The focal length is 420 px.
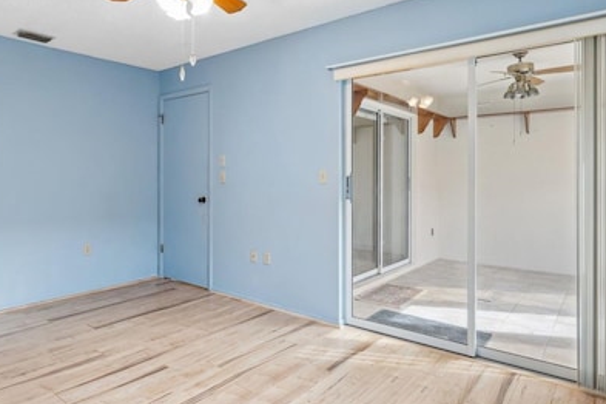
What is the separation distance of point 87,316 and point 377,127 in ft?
10.5

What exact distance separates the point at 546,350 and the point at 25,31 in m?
4.75

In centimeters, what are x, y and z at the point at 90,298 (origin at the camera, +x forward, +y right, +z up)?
(416, -220, -98)

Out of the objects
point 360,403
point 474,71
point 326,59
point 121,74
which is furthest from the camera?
point 121,74

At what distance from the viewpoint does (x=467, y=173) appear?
3.16 meters

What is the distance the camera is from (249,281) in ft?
13.9

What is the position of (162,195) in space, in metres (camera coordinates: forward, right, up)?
(5.03, -1.75, 0.09)

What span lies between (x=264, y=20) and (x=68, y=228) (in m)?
2.86

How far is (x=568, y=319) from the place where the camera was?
3.18 metres

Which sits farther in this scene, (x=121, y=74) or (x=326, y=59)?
(x=121, y=74)

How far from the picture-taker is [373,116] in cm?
403

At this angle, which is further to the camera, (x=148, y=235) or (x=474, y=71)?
(x=148, y=235)

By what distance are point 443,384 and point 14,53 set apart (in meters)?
4.40

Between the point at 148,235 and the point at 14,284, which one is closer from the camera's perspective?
the point at 14,284

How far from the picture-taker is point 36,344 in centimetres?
301

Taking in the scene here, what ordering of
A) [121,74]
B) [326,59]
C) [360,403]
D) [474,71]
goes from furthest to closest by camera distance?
[121,74] → [326,59] → [474,71] → [360,403]

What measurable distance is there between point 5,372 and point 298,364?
1.91 meters

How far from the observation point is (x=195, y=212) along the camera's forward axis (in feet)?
15.5

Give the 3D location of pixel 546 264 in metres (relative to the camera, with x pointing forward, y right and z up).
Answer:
(3.23, 1.67, -0.42)

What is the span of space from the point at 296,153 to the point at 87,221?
2396 millimetres

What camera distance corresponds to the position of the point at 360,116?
3838mm

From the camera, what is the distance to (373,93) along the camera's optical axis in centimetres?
380

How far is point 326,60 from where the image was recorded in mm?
3595
